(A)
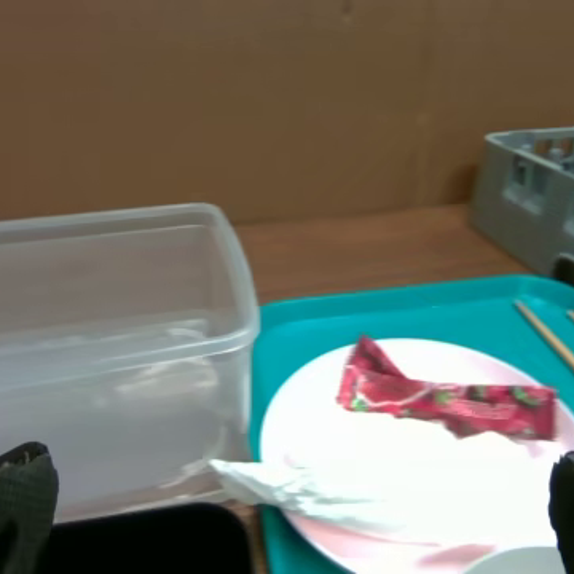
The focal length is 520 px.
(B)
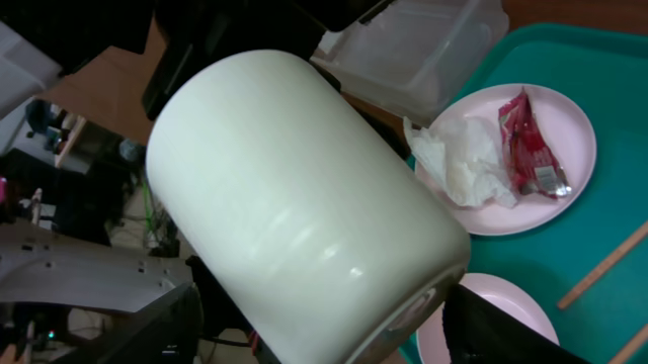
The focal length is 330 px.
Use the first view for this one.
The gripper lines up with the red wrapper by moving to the right.
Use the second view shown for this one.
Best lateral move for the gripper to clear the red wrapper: left.
